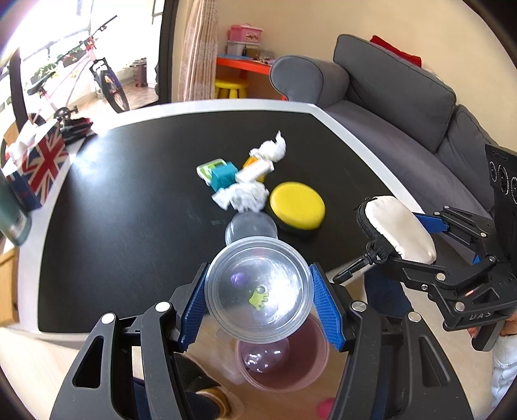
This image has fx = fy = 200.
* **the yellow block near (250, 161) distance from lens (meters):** 0.29
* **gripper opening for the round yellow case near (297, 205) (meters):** 0.07
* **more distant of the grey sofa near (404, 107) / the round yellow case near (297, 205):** grey sofa
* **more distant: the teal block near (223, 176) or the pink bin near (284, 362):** pink bin
